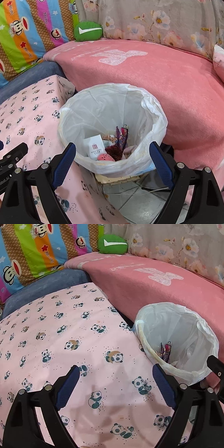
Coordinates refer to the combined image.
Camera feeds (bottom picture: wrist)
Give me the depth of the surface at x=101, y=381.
Roughly 18 centimetres
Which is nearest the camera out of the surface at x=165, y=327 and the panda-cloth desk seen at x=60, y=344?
The panda-cloth desk seen at x=60, y=344
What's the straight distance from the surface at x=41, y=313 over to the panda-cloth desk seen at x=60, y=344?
Roughly 19 centimetres
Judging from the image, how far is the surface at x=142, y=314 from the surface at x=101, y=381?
Roughly 19 centimetres
